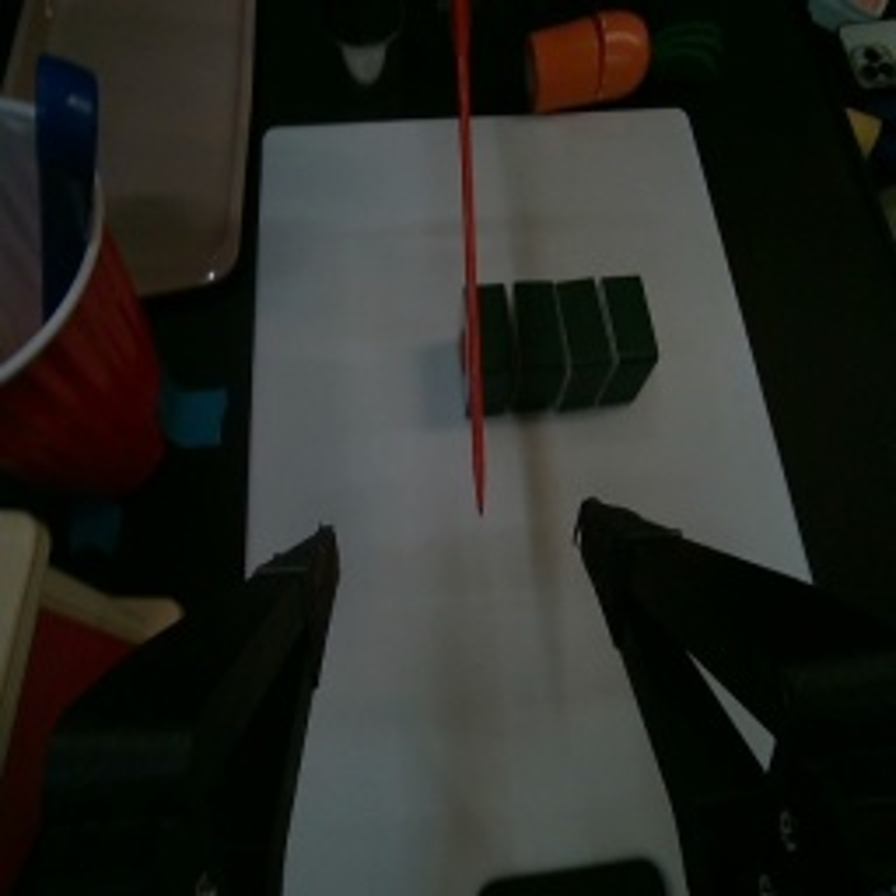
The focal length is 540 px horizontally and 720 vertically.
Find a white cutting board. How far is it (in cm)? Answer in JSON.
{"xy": [474, 719], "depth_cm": 24.2}
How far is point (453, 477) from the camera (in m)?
0.277
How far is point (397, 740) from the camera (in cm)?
23.9
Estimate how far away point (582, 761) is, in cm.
23.8
